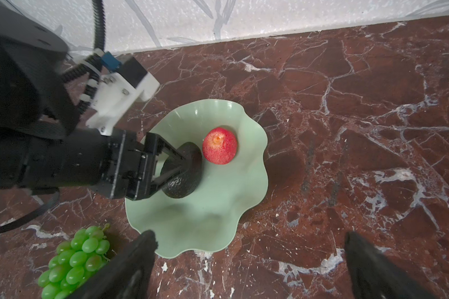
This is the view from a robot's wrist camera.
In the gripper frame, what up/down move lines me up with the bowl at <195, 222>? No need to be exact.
Down: 0.16 m.
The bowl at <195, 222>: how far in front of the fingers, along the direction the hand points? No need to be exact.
0.14 m.
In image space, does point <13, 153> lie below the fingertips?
No.
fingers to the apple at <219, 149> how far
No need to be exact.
0.21 m.
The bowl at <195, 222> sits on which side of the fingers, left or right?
Left.
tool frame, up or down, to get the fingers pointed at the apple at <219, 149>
Down.
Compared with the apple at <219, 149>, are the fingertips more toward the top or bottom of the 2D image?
Bottom.
